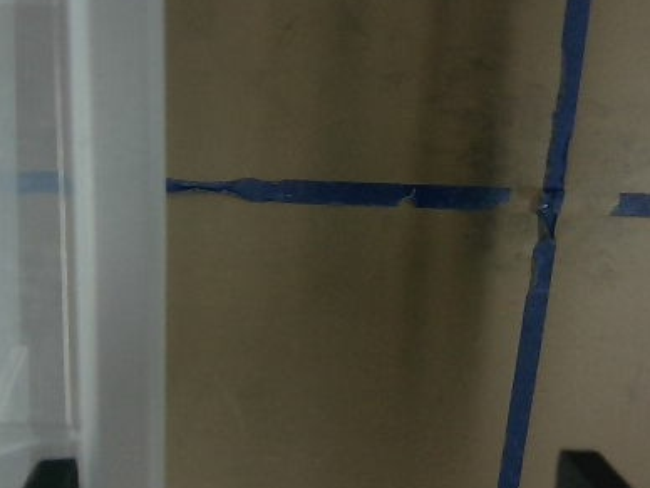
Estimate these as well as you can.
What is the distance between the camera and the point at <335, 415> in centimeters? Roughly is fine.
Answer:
35
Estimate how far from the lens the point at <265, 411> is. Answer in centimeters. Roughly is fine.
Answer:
35
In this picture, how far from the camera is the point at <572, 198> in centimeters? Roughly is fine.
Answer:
33
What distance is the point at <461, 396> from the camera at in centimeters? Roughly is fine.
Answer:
36
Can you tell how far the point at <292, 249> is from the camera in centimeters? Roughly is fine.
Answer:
33
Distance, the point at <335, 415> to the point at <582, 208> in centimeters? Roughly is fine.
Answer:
14
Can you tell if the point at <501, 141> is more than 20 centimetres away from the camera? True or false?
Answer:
True.
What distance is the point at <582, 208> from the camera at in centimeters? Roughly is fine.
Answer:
33
